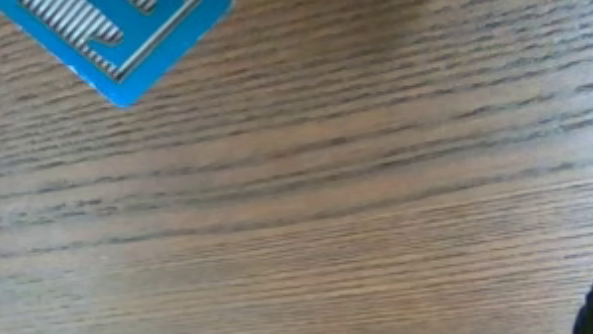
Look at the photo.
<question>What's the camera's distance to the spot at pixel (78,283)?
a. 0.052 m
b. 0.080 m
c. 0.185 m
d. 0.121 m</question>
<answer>c.</answer>
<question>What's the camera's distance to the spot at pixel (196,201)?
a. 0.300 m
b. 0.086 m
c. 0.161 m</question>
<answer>c.</answer>
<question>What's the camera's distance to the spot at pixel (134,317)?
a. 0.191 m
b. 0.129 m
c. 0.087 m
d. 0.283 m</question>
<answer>a.</answer>
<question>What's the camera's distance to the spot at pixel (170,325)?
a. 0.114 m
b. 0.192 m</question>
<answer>b.</answer>
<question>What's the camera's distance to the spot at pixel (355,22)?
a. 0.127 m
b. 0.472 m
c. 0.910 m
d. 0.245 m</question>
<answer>a.</answer>
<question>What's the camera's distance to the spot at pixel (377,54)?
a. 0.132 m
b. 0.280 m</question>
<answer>a.</answer>
